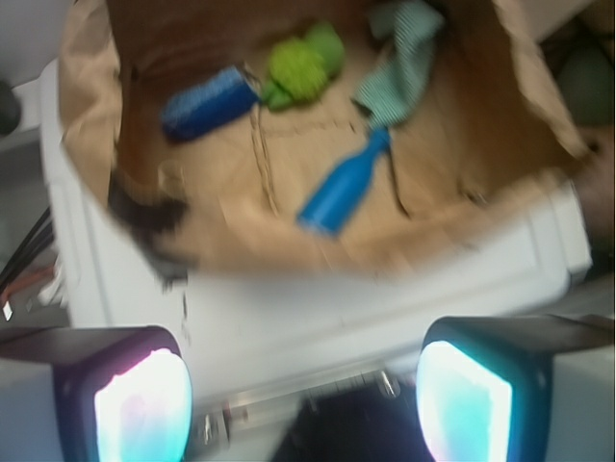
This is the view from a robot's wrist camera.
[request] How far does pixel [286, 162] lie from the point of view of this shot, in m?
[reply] Looks like 0.276 m.
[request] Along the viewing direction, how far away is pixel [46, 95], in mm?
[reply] 236 mm or so.
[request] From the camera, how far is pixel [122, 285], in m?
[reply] The depth is 0.233 m.
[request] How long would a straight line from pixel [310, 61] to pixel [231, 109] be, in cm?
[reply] Close to 7.6 cm.
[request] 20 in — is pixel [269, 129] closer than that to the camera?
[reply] yes
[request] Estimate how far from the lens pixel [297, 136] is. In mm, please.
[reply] Depth: 278 mm.
